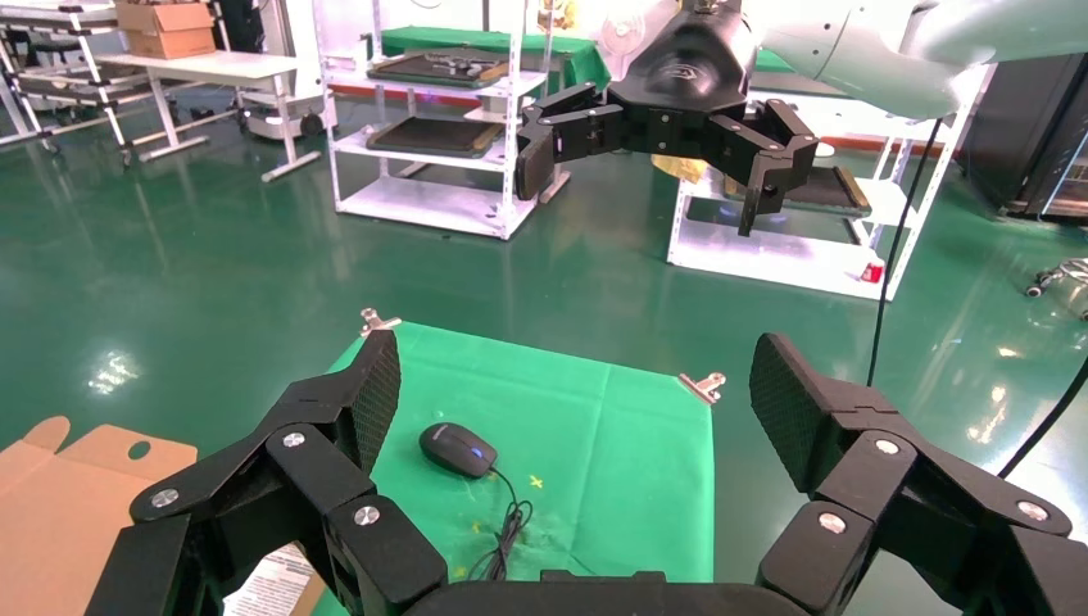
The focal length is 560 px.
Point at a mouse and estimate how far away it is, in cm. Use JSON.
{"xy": [454, 448], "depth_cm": 69.4}
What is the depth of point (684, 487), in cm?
70.9
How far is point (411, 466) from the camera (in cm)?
71.1
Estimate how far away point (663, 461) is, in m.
0.744
